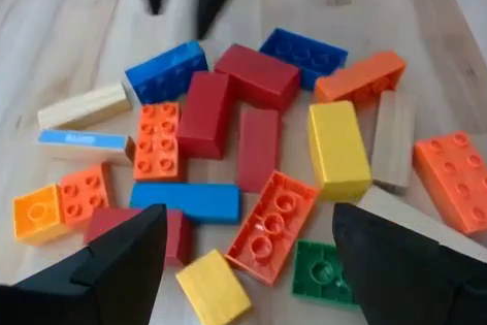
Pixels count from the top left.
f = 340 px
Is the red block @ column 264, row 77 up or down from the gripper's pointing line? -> Up.
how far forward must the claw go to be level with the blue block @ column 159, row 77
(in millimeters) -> Roughly 175mm.
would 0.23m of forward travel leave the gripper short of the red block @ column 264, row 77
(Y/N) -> N.
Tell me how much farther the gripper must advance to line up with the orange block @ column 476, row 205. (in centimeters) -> Roughly 7.7cm.
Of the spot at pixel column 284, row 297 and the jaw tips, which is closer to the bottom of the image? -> The spot at pixel column 284, row 297.
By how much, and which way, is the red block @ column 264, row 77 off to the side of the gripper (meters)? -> 0.023m right.
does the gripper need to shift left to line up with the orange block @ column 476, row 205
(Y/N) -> N.
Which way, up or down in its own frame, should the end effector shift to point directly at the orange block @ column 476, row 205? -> Down.
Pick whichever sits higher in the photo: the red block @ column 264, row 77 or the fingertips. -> The red block @ column 264, row 77.
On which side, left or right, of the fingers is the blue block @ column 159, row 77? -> Left.
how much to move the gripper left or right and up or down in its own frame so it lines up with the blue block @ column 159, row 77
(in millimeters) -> 58mm left / 27mm up.
